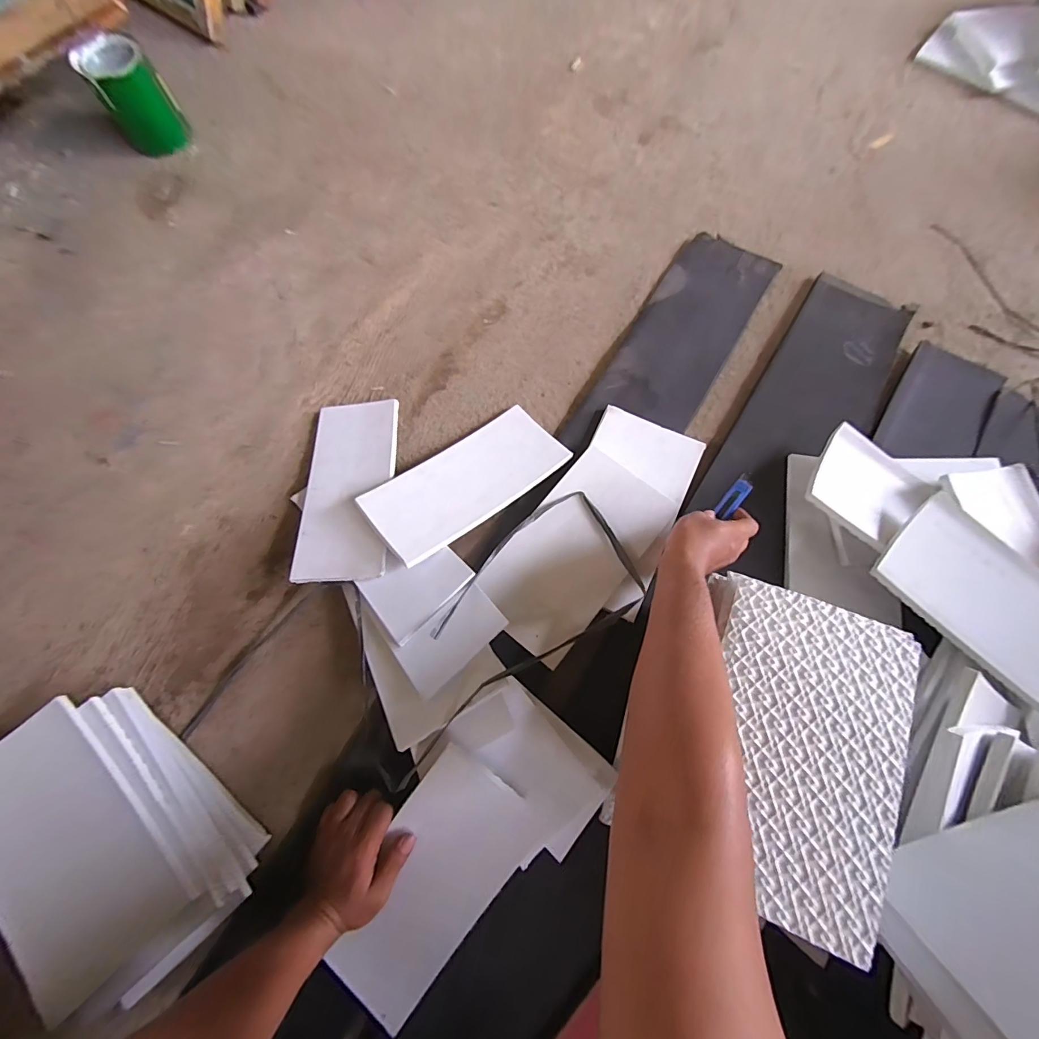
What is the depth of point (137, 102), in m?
0.734
